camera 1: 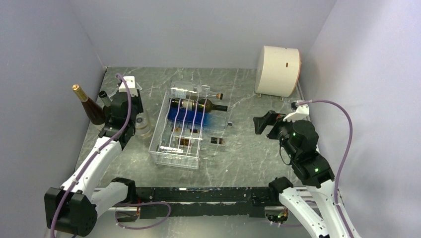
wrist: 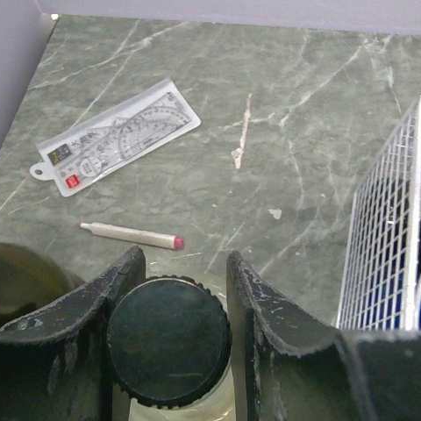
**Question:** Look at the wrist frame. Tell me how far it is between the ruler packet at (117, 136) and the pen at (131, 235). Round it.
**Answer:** 13 centimetres

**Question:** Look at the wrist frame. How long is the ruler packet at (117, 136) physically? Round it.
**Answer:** 19 centimetres

